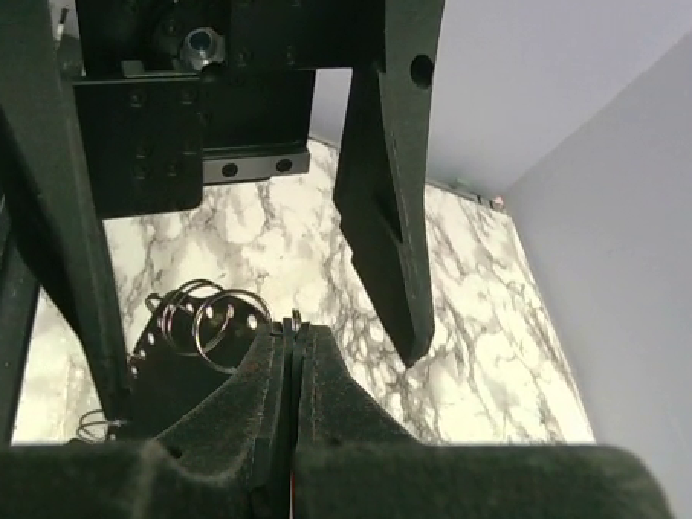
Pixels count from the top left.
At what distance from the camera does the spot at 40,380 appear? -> ~45.7 cm
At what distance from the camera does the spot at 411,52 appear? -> ~16.4 cm
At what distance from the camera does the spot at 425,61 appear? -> ~16.9 cm
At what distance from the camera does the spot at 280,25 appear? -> ~17.1 cm
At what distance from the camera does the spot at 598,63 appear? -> ~86.8 cm
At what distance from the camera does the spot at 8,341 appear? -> ~46.2 cm
